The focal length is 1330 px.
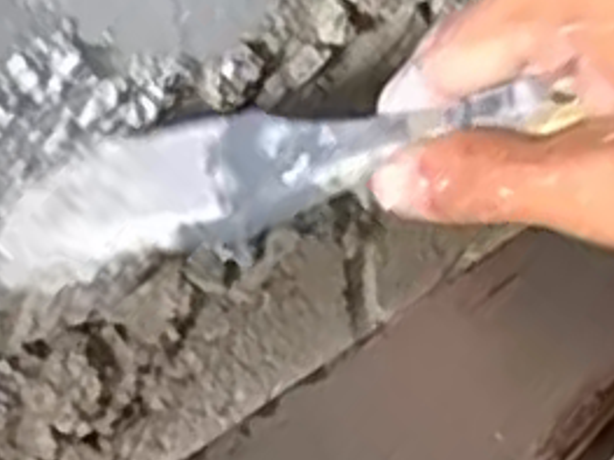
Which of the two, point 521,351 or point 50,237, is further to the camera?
point 50,237

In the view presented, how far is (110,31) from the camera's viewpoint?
354 mm

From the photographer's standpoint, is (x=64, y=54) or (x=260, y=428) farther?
(x=64, y=54)

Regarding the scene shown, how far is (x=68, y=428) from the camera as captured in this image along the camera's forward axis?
400 mm

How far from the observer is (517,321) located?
0.298m

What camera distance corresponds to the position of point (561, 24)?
28.4cm

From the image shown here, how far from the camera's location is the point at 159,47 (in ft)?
1.231

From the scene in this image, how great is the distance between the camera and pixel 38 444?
1.296 feet

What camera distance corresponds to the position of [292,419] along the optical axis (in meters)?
0.245

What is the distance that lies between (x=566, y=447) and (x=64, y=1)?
164 mm

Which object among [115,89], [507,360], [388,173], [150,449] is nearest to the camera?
[507,360]

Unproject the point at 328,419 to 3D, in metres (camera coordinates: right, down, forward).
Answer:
(0.004, 0.035, 0.248)

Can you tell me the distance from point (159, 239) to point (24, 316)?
0.074 m

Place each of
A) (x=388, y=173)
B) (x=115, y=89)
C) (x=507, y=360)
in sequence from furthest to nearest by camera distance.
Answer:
(x=115, y=89) > (x=388, y=173) > (x=507, y=360)

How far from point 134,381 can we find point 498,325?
0.517 ft

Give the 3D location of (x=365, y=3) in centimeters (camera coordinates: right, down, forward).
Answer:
(1.9, -7.3, 43.1)

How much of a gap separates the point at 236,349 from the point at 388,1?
128 millimetres

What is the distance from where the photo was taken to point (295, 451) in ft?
0.780

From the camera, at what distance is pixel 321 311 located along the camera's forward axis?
0.514 m

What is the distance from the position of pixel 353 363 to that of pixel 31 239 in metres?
0.113

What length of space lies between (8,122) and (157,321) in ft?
0.346

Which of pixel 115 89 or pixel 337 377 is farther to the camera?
pixel 115 89

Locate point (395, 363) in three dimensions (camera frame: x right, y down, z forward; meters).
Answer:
(0.018, 0.027, 0.272)
